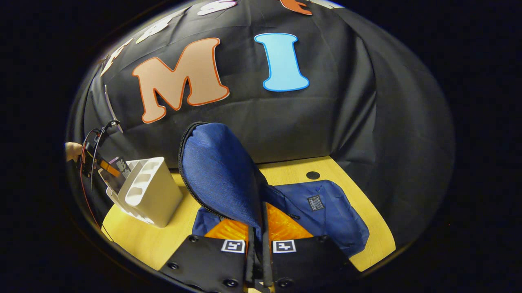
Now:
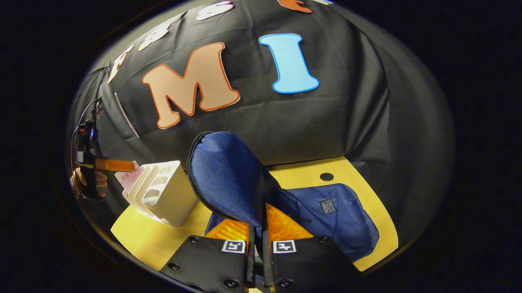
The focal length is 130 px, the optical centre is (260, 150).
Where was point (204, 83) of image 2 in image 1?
[193, 77]
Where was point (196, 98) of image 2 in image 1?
[184, 92]
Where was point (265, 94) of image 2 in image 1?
[254, 91]
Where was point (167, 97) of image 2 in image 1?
[155, 90]
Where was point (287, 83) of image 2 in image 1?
[278, 81]
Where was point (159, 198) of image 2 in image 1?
[143, 197]
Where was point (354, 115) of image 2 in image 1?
[340, 116]
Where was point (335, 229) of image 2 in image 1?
[325, 226]
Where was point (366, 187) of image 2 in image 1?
[353, 185]
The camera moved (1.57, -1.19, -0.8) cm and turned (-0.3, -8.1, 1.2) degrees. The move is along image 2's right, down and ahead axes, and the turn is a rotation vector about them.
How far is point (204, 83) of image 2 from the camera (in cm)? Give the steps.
Same point in image 1: (193, 77)
Lens distortion: too large to triangulate
Depth ≈ 36.3 cm
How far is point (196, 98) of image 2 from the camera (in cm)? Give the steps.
Same point in image 1: (184, 92)
Lens distortion: too large to triangulate
Depth ≈ 38.9 cm
